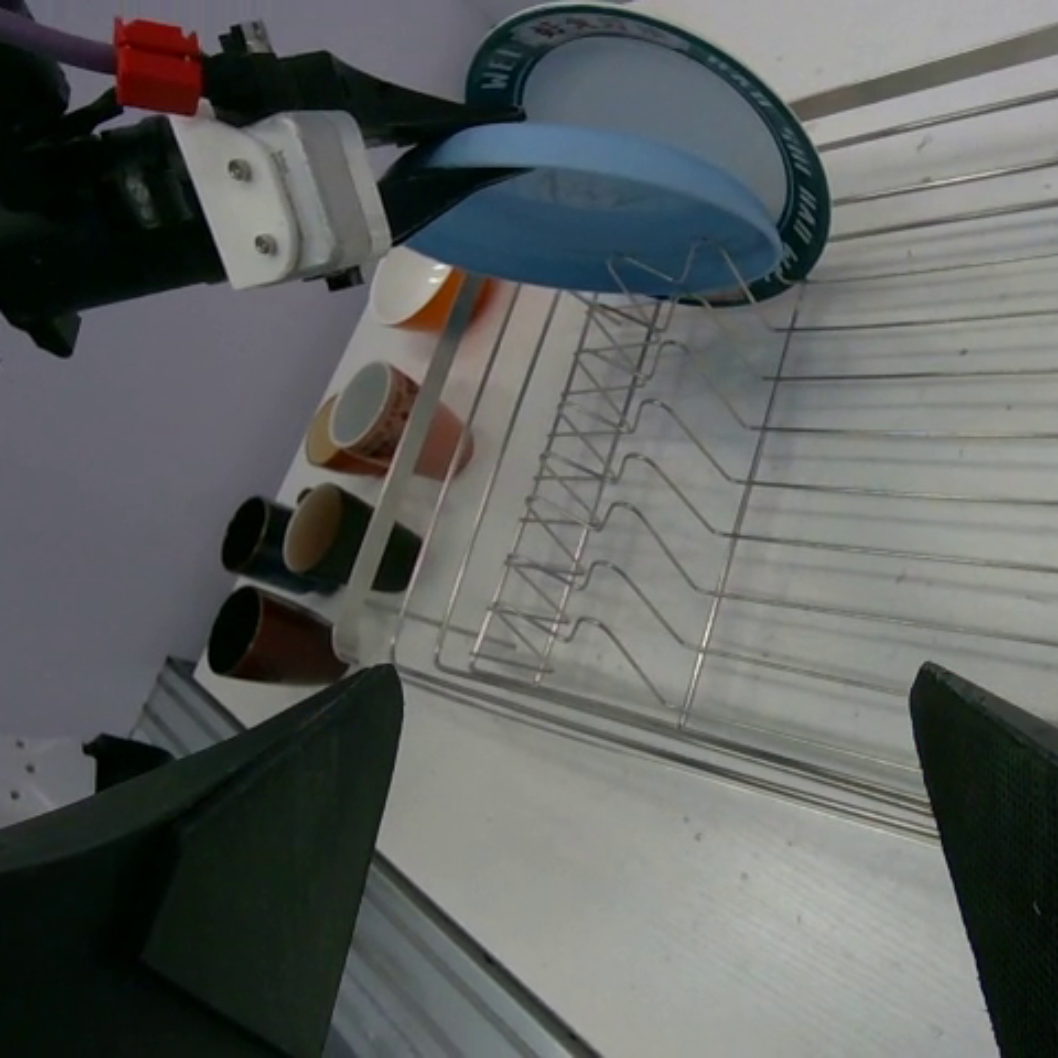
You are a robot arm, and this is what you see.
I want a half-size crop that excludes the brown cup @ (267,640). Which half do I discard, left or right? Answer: left
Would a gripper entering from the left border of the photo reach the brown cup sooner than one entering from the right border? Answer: yes
